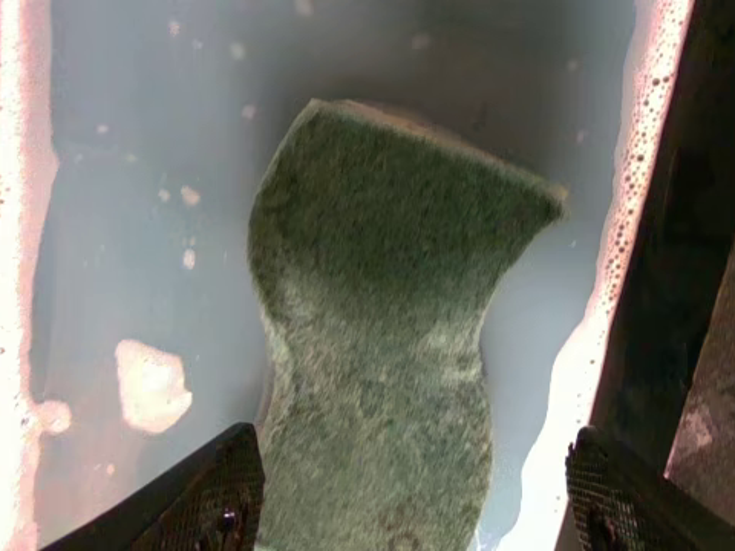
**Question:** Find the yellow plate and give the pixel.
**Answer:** Not found

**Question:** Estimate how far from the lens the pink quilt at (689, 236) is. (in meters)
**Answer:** Can't see any pink quilt

**Question:** Locate the green sponge and estimate the distance from the camera (meters).
**Answer:** (383, 337), 0.132 metres

